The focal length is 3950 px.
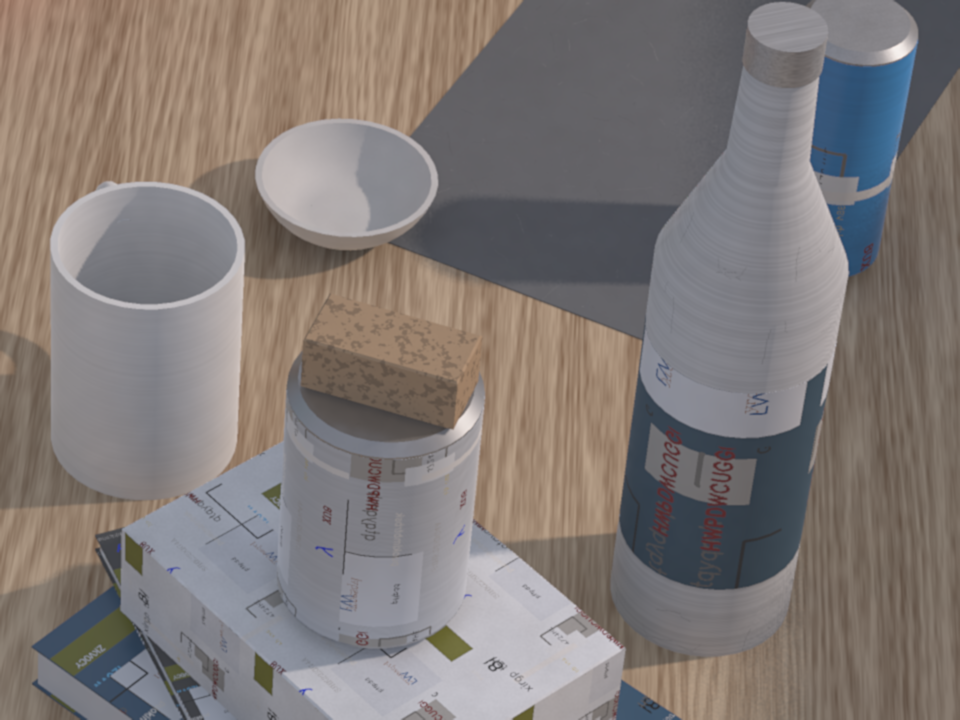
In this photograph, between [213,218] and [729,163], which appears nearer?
[729,163]

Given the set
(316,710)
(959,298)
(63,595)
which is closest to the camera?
(316,710)

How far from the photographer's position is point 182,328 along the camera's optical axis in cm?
162.2

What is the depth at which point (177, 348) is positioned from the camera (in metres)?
1.628

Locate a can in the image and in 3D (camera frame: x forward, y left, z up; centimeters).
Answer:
(374, 517), at (146.7, 3.9, -5.8)

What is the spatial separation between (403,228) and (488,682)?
0.335 meters

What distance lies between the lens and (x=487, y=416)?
5.699 ft

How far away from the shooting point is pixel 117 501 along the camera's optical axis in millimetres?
1682

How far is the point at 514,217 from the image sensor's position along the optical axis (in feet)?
6.023

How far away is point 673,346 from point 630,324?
248 mm

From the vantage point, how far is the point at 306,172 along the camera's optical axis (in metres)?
1.836

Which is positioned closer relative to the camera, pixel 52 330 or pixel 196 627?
pixel 196 627

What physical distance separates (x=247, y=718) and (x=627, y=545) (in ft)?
0.605

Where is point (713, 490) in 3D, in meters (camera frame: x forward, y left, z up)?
(1.575, -0.093, -0.052)

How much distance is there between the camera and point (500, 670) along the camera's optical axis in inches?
59.71

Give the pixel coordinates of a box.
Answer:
[391,361]

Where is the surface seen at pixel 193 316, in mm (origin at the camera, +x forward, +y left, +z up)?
(1620, 117, 18)

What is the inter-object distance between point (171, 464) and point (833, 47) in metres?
0.343

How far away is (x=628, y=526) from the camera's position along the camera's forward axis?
5.322 feet
